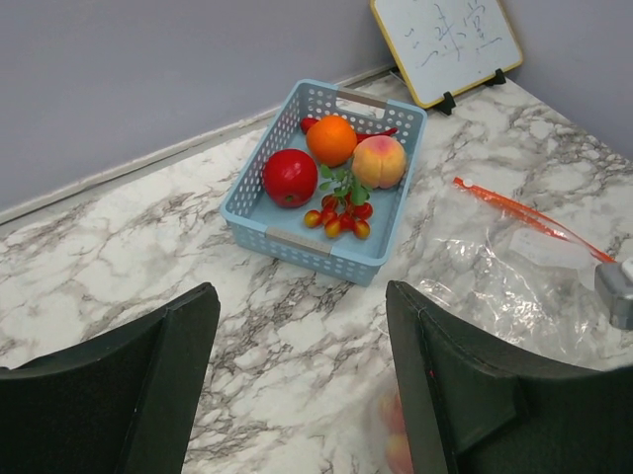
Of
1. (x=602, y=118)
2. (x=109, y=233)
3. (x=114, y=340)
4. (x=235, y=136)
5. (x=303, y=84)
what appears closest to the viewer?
(x=114, y=340)

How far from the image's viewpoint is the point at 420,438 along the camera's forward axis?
4.10 inches

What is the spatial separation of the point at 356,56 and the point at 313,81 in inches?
7.15

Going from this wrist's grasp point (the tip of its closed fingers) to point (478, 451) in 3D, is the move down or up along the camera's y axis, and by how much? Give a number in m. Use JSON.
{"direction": "down", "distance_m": 0.019}

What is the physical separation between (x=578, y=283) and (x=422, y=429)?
0.546 meters

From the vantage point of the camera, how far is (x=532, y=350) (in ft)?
1.570

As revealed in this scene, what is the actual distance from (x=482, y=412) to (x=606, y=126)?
86.2cm

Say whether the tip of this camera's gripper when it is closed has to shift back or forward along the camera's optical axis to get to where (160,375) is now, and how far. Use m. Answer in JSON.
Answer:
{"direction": "back", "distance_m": 0.055}

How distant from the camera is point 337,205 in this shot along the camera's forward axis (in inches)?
22.18

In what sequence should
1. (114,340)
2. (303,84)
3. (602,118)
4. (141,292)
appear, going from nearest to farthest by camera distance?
1. (114,340)
2. (141,292)
3. (303,84)
4. (602,118)

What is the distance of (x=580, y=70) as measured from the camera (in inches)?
28.12

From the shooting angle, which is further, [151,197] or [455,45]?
[455,45]

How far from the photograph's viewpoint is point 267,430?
413mm

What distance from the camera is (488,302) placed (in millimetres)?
511

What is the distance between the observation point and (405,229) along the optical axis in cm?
56.7

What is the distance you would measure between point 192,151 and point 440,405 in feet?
2.045

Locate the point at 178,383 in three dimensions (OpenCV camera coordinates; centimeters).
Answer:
(-3.9, 3.8, 10.5)

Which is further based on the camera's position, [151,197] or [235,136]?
[235,136]

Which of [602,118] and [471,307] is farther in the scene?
[602,118]

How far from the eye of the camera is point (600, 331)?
1.633 feet

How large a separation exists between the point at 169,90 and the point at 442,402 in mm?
600

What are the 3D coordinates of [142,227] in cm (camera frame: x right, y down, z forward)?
(-24.9, -2.1, 54.3)

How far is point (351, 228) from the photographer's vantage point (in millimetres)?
539

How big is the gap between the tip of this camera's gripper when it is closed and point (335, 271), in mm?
348

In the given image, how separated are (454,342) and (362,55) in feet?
2.510

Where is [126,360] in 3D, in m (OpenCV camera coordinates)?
(-0.039, 0.024, 0.078)

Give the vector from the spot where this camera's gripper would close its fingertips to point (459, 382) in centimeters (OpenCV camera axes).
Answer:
(3.4, 0.9, -7.4)
